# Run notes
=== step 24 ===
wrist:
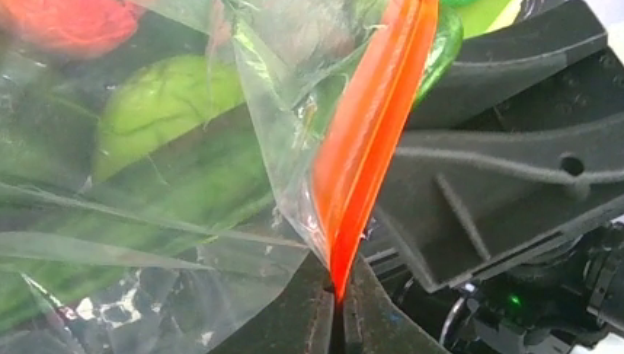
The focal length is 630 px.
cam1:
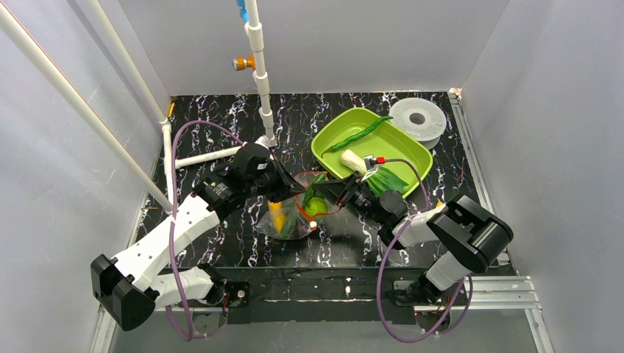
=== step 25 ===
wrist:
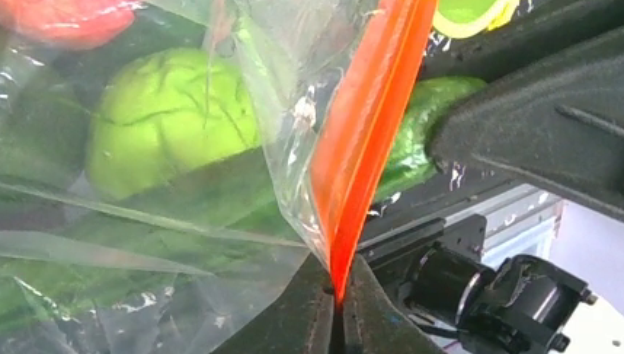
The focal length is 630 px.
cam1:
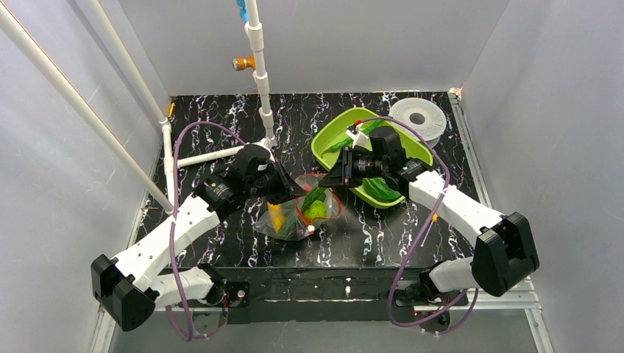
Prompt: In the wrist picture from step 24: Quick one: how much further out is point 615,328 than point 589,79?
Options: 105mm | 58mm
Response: 58mm

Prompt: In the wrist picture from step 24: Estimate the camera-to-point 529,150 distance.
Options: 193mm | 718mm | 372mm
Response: 193mm

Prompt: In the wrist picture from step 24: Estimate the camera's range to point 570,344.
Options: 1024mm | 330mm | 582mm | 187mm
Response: 330mm

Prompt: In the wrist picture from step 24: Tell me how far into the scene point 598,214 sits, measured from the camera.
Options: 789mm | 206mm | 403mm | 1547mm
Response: 206mm

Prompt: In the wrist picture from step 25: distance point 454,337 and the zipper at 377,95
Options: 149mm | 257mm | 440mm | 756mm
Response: 440mm

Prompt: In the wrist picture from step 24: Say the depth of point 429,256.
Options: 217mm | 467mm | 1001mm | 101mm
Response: 217mm

